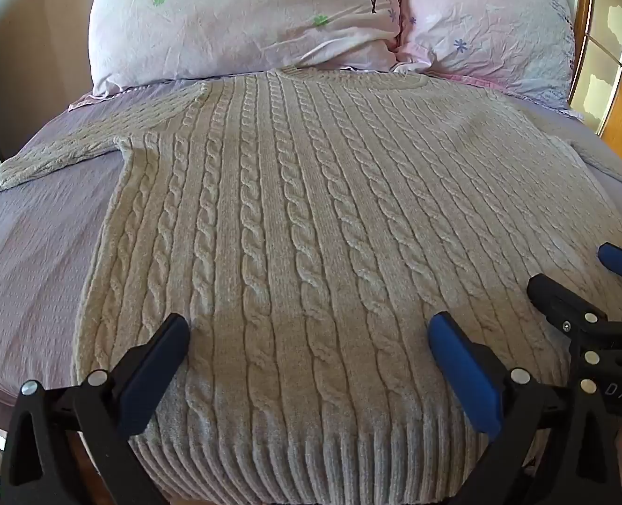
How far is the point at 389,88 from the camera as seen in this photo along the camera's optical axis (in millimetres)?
305

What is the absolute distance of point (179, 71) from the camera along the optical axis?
328mm

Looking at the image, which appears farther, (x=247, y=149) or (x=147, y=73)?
(x=147, y=73)

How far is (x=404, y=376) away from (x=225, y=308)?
7.8 centimetres

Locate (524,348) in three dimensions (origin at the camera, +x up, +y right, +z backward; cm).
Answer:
(-4.6, 9.9, -10.1)

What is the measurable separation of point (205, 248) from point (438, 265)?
4.58 inches

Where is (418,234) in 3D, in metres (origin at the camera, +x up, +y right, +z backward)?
(0.009, 0.057, -0.146)

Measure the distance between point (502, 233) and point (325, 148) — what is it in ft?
0.441

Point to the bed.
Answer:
[22, 269]

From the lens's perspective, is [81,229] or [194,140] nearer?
[81,229]

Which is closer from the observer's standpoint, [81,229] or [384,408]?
[384,408]

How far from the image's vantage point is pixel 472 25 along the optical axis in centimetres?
29.8

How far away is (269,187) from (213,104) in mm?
165

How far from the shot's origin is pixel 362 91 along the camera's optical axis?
11.31 inches

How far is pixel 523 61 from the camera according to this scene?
323 millimetres

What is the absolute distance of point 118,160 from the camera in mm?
205

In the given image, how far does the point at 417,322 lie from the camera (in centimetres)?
11.3

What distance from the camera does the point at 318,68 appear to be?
35.2 cm

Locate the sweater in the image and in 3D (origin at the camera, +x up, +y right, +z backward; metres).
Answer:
(311, 222), at (0.016, 0.000, -0.150)
